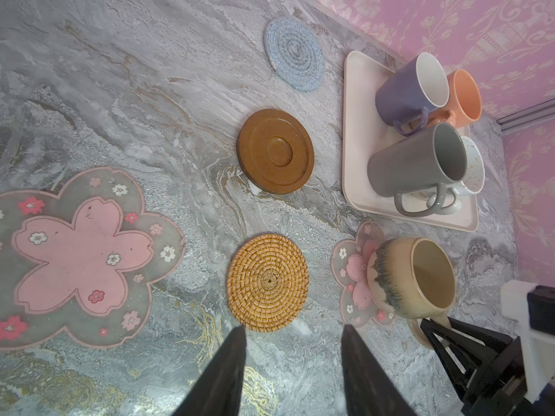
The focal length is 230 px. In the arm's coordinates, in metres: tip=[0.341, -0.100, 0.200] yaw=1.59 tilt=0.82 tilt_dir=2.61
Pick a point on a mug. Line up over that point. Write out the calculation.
Mug: pixel (413, 277)
Spot straight below the gripper: (206, 286)
Offset right in the image ≈ 0.217 m
Offset up in the image ≈ 0.006 m
Image right, in the arm's axes = (cos(yaw), sin(yaw)) = (cos(1.59), sin(1.59)) = (-0.019, 1.000)
Image up, in the arm's axes = (-sin(yaw), cos(yaw)) = (-1.000, -0.019)
Move = offset right × image right + offset up × image up = 0.217 × (-0.019, 1.000) + 0.006 × (-1.000, -0.019) = (-0.010, 0.217) m
Goal = tip + move = (0.341, -0.100) + (-0.010, 0.217) = (0.331, 0.117) m
Distance to move = √((-0.010)² + 0.217²) = 0.217 m
Lined up before the move (within 0.02 m)? 0.217 ≥ 0.02, so no
